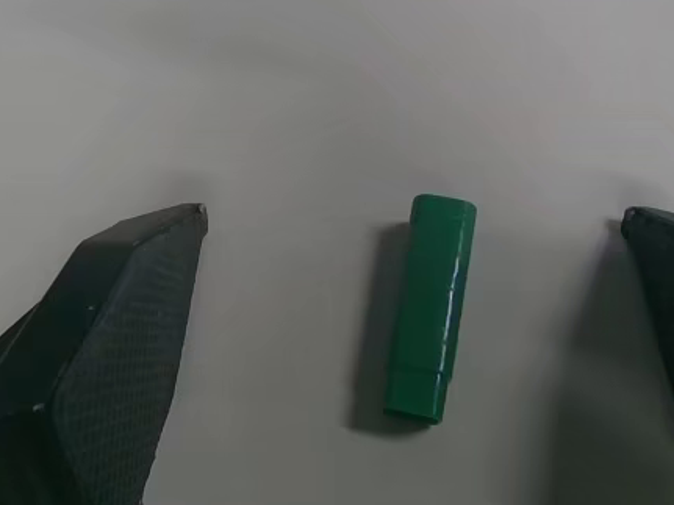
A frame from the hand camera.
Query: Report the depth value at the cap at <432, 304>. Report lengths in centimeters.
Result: approximately 8.7 centimeters
